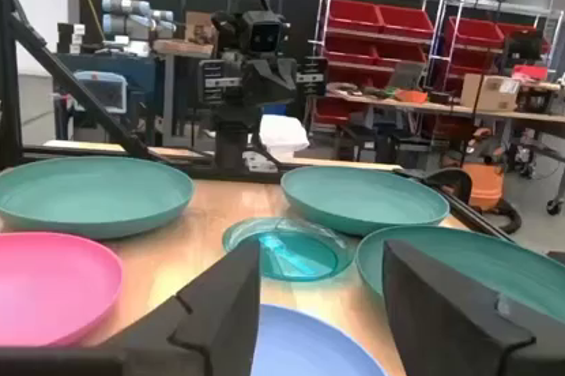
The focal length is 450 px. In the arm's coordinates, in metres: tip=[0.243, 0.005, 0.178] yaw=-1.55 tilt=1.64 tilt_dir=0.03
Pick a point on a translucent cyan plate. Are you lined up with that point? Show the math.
Translucent cyan plate: pixel (304, 251)
Going straight down, the gripper lands: below the image
Error right in the image ≈ 0.036 m
Error up in the image ≈ 0.388 m
Image right, in the arm's axes = (cos(yaw), sin(yaw)) = (cos(-1.55), sin(-1.55)) = (0.021, -1.000)
Image up, in the arm's axes = (-sin(yaw), cos(yaw)) = (1.000, 0.021)
Move = error right × image right + error up × image up = 0.036 × (0.021, -1.000) + 0.388 × (1.000, 0.021) = (0.389, -0.028) m
New position = tip + move = (0.243, 0.005) + (0.389, -0.028) = (0.632, -0.023) m
Distance to move = √(0.389² + (-0.028)²) = 0.390 m
Lined up (within 0.02 m)? 0.390 ≥ 0.02, so no
